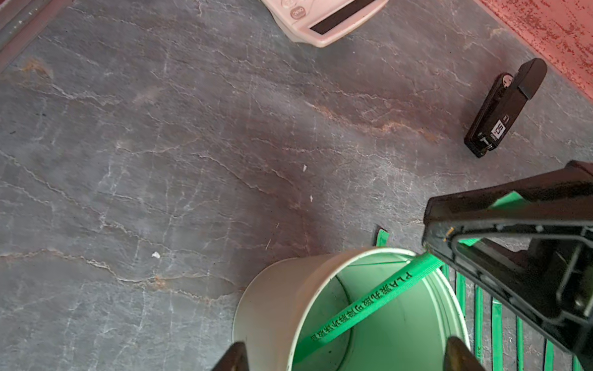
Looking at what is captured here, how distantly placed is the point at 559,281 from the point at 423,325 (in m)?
0.088

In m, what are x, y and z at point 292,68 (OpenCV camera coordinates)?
(-0.002, -0.117, 0.352)

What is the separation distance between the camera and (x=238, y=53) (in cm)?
33.7

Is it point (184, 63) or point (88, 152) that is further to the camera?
point (184, 63)

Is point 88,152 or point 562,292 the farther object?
point 88,152

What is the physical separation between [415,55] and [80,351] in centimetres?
42.6

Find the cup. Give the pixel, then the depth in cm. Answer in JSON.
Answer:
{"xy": [264, 360], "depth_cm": 17.4}

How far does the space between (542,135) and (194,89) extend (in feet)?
1.594

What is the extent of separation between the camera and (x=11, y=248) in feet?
0.859

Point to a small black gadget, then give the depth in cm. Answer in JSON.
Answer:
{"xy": [504, 108], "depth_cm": 38.2}

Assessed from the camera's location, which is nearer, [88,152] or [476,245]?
[476,245]

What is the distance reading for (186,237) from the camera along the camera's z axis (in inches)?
11.54

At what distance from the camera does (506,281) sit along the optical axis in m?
0.142

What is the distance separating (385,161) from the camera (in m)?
0.364

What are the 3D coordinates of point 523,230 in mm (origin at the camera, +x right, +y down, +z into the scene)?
(97, 18, 131)

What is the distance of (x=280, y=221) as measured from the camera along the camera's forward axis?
0.317m

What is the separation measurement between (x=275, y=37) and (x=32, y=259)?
0.265 m

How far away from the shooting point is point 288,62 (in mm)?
352

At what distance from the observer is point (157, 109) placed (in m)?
0.306
